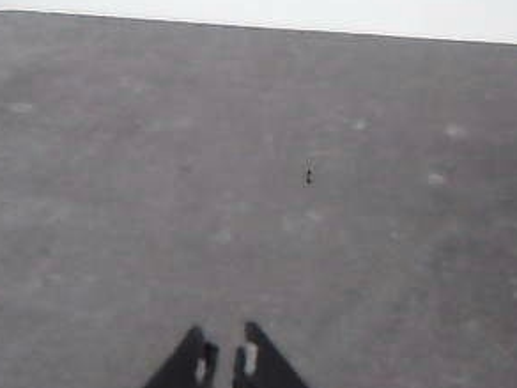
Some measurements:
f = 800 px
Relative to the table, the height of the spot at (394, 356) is zero centimetres.
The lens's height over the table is twenty-three centimetres.
